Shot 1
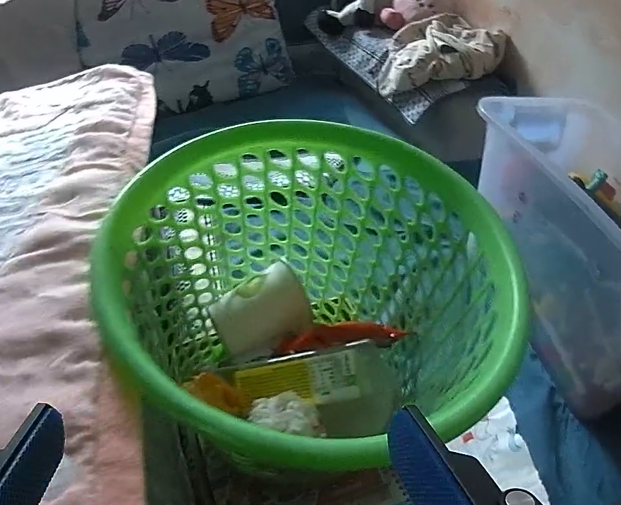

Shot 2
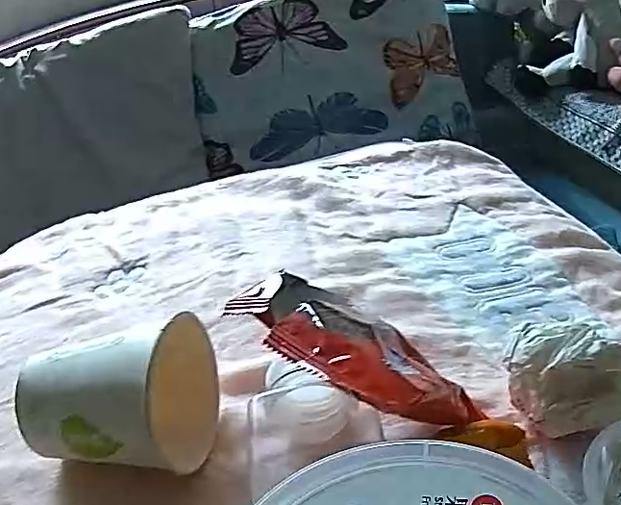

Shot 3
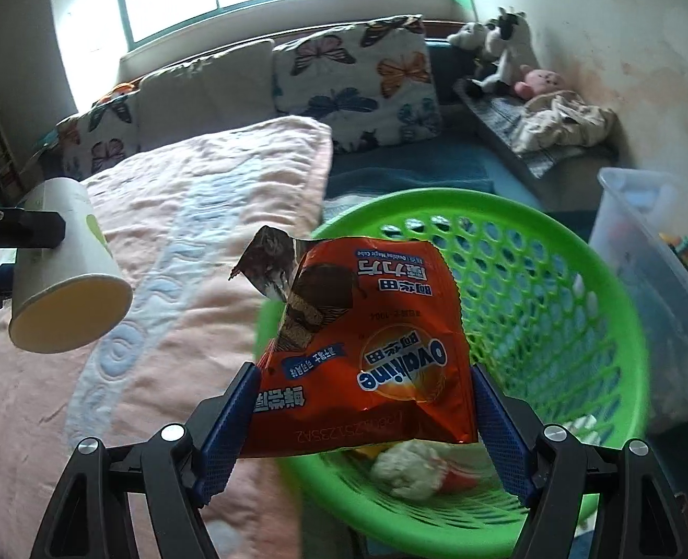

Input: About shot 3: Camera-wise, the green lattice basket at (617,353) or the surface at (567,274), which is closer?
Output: green lattice basket at (617,353)
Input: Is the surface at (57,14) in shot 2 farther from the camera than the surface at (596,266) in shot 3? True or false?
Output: true
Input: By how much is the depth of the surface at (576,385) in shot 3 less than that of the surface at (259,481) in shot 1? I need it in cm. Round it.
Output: 17
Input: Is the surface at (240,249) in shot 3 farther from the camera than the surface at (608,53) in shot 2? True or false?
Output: false
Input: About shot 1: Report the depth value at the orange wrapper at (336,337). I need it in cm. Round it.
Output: 34
